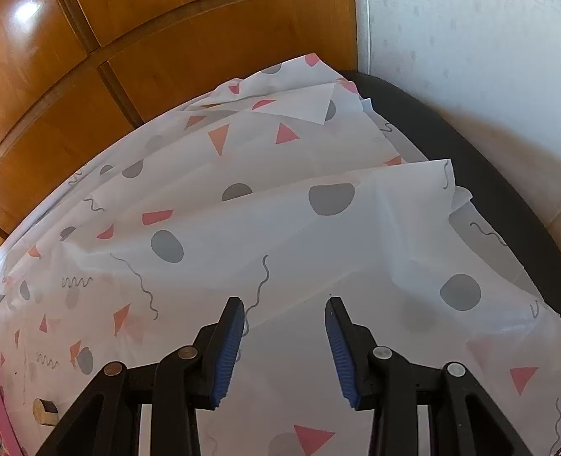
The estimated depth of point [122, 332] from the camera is 19.2 centimetres.
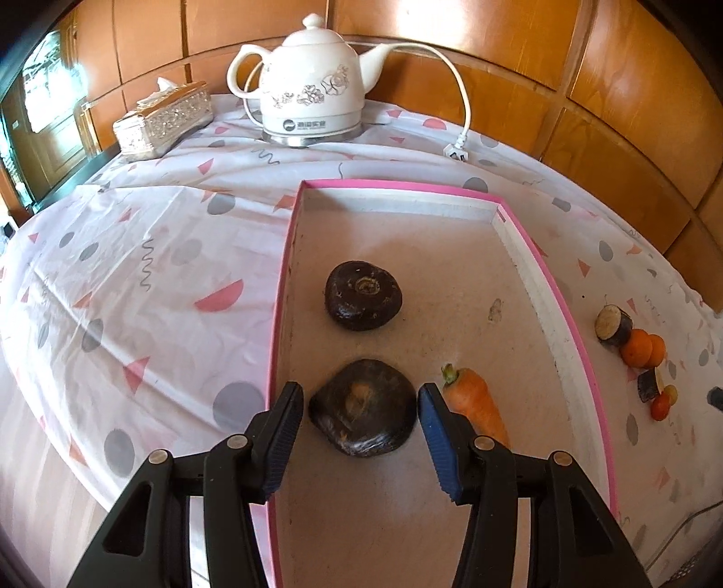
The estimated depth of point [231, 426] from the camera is 13.0 centimetres.
